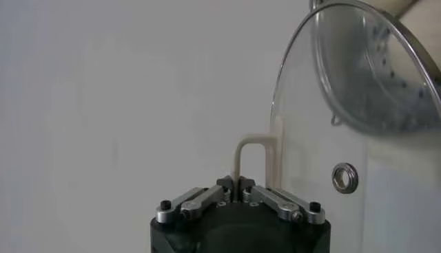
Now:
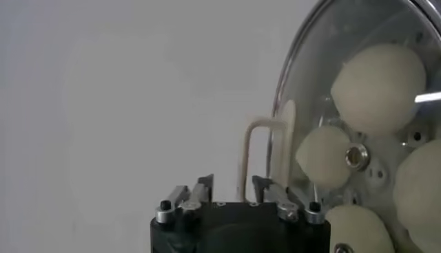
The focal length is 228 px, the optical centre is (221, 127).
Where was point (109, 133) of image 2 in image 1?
[131, 58]
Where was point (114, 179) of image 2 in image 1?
[144, 104]
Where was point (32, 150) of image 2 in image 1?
[61, 88]
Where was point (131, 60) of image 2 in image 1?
out of view
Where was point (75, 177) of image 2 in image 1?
[107, 109]
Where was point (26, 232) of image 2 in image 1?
[76, 166]
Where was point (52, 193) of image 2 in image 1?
[89, 128]
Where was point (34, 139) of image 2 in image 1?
[60, 78]
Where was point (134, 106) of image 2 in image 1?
[151, 24]
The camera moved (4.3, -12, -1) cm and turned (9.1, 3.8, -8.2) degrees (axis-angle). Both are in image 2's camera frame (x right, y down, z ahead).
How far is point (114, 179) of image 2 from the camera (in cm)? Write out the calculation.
In image 1: (144, 104)
Lens distortion: small
Corrected for the turn = (144, 104) rotated by (-9.1, -3.8, 8.2) degrees = (129, 128)
Parallax in y = 128 - 179 = -51 px
Pixels from centre = 128 - 127 = 1 px
Depth = (focal length × move down - pixels from centre × move ahead) / parallax = (228 × (-12) - 1 × (-1)) / (-51) = (-2736 - (-1)) / (-51) = -2735 / (-51) = 53.6 cm
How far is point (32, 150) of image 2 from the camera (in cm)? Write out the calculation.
In image 1: (61, 88)
Lens distortion: small
Corrected for the turn = (61, 88) rotated by (-9.1, -3.8, 8.2) degrees = (46, 99)
Parallax in y = 99 - 150 = -51 px
Pixels from centre = 99 - 127 = -28 px
Depth = (focal length × move down - pixels from centre × move ahead) / parallax = (228 × (-12) - (-28) × (-1)) / (-51) = (-2736 - 28) / (-51) = -2764 / (-51) = 54.2 cm
